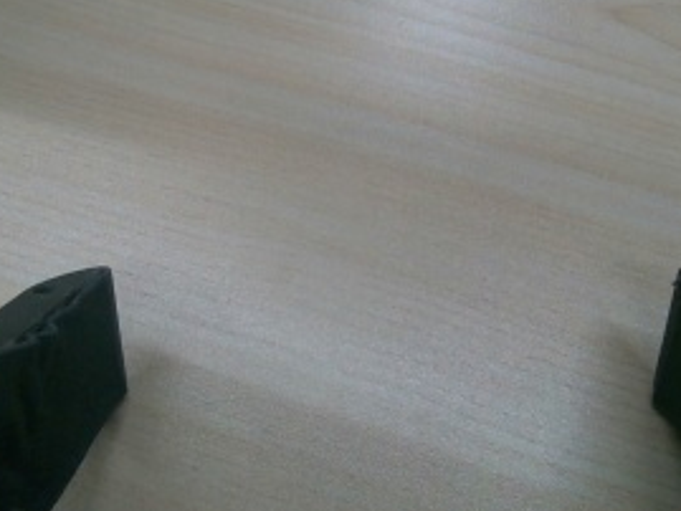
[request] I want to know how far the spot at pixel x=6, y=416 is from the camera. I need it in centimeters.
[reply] About 6.1 cm.
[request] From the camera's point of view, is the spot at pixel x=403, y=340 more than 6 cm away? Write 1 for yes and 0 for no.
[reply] 1
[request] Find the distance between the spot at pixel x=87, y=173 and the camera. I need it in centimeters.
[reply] About 12.0 cm.
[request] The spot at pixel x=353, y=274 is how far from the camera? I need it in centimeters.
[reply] About 11.1 cm.
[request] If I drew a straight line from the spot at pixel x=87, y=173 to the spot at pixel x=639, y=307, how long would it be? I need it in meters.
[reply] About 0.118 m.
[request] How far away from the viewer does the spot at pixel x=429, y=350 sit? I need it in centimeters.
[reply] About 10.5 cm.
